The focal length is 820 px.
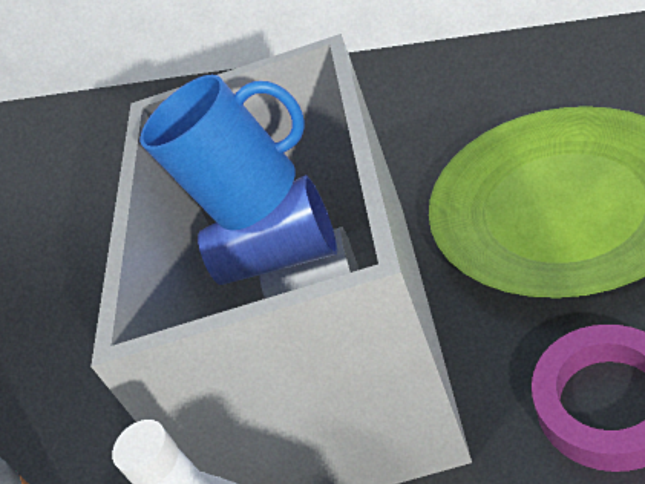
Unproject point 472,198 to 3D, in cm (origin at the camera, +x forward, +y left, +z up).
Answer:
(82.1, -15.2, 4.4)

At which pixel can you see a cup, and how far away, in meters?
(271, 238), 0.686 meters

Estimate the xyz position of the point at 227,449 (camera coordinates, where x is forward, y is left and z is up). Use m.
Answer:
(0.590, 0.066, -0.145)

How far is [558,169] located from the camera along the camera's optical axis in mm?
818

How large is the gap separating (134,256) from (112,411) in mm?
243

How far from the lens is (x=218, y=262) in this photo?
2.302 ft

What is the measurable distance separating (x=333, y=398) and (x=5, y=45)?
36.59 inches

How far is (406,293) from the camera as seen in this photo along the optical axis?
50.1 centimetres

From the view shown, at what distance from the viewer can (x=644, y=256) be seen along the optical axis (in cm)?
69.7

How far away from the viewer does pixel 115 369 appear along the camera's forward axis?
52.1 cm

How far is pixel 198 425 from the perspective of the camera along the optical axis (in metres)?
0.57

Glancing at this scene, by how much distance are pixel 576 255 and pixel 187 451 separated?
0.38m

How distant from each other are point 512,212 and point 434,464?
0.909ft

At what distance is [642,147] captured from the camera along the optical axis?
2.594 feet

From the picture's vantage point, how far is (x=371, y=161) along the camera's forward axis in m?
0.57
